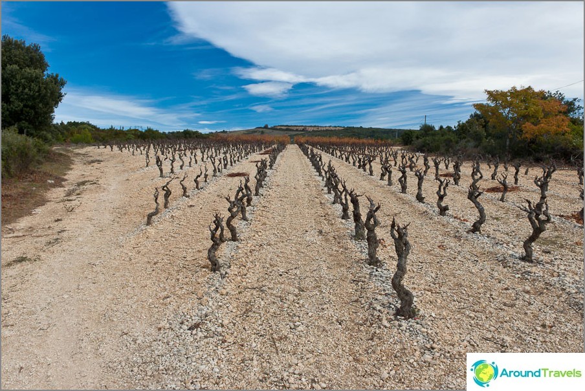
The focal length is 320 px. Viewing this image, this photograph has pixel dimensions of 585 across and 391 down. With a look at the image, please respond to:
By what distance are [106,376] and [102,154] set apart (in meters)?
49.0

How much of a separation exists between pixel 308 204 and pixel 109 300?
10829 millimetres

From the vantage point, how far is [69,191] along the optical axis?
21.6m

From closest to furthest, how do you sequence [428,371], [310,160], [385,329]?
[428,371] < [385,329] < [310,160]

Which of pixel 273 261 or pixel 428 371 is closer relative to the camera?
pixel 428 371

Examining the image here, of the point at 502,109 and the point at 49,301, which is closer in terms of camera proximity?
the point at 49,301

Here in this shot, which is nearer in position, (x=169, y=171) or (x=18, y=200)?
(x=18, y=200)

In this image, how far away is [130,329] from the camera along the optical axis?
6773 mm

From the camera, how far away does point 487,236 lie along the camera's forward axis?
11125 mm

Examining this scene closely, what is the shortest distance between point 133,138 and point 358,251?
76222 millimetres

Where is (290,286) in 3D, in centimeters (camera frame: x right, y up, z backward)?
(-4, -235, -816)

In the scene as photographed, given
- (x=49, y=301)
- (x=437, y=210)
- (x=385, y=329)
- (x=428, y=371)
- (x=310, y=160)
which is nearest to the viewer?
(x=428, y=371)

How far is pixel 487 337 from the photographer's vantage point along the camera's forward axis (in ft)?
19.6

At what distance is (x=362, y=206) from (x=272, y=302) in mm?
10041

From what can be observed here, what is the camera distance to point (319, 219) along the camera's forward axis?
14258mm

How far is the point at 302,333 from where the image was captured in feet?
20.7

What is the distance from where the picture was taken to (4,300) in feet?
26.2

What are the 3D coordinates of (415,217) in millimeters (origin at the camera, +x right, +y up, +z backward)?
(5543, -975, -14195)

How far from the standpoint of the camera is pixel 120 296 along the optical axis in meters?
8.23

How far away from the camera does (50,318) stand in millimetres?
7242

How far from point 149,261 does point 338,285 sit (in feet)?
20.5

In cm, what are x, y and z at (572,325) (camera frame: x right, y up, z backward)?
(555, -258, -626)

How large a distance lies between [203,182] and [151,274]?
15.5 m
